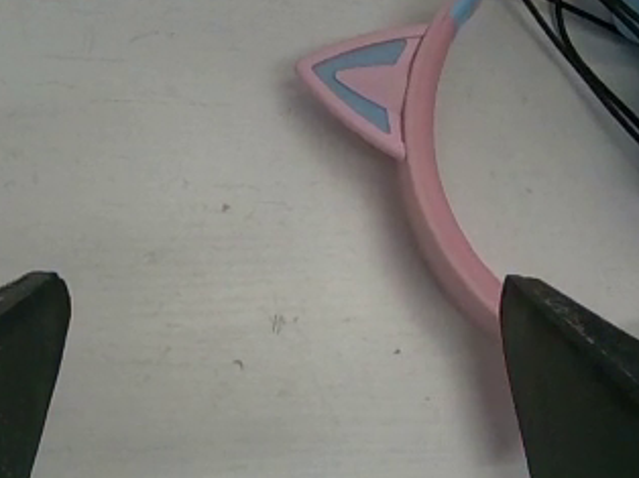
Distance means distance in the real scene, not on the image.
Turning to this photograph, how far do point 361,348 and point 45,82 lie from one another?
14.7cm

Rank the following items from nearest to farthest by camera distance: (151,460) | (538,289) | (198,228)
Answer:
1. (538,289)
2. (151,460)
3. (198,228)

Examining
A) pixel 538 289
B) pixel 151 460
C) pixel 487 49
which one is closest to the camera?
pixel 538 289

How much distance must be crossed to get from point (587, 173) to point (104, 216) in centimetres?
19.1

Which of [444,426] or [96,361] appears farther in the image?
[444,426]

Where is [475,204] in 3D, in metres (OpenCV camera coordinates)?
(0.060, -0.014, 0.311)

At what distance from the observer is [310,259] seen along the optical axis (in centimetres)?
29.0

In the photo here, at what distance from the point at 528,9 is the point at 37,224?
0.22m

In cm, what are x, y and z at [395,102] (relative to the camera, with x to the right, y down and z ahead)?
(2.7, -4.9, 28.5)

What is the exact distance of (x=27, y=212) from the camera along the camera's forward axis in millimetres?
270

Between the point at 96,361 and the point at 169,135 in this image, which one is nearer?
the point at 96,361

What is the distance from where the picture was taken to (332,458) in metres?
0.28

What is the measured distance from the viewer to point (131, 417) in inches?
10.36

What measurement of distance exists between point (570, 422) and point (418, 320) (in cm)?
18.3

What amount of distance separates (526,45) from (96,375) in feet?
0.71

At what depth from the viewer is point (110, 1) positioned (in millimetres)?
294

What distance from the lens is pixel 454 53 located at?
32.4 cm

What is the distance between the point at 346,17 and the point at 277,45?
32 mm

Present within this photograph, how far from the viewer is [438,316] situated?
0.30 m

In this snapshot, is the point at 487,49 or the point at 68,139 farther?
the point at 487,49

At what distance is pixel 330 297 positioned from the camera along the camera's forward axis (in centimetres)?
28.9

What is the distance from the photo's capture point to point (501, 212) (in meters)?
0.31

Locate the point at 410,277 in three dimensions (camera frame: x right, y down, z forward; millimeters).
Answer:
(33, 14, 297)
